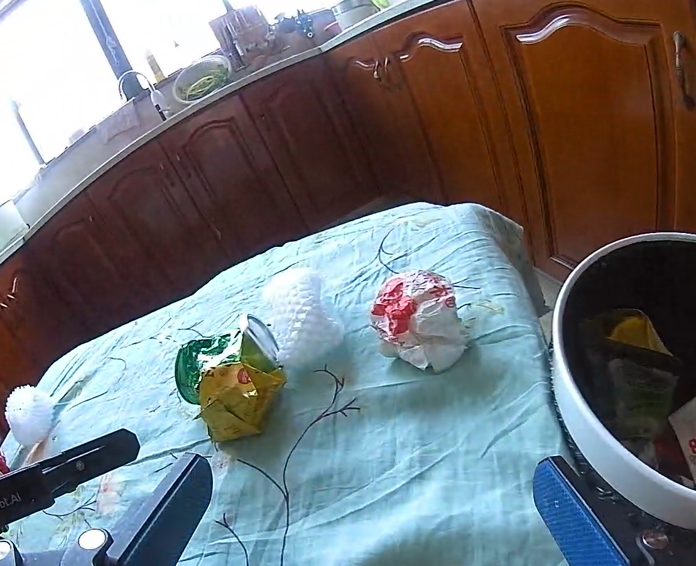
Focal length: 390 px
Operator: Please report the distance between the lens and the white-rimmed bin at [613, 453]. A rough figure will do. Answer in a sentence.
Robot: Seen from the camera, the white-rimmed bin at [613, 453] lies at a depth of 118mm.
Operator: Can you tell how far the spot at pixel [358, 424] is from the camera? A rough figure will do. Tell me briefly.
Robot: The scene depth at the spot at pixel [358, 424] is 224mm.
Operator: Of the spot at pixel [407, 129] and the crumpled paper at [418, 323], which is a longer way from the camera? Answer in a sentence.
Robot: Given the spot at pixel [407, 129] and the crumpled paper at [418, 323], the farther one from the lens is the spot at pixel [407, 129].
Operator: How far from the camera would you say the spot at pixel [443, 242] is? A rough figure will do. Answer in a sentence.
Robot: The z-distance from the camera to the spot at pixel [443, 242] is 345mm.
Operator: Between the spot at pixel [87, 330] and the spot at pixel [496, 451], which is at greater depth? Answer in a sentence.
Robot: In this photo, of the spot at pixel [87, 330] and the spot at pixel [496, 451], the more distant one is the spot at pixel [87, 330].
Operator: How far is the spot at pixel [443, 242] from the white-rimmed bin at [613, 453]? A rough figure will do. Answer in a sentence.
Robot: The real-world distance between the spot at pixel [443, 242] and the white-rimmed bin at [613, 453] is approximately 250mm.
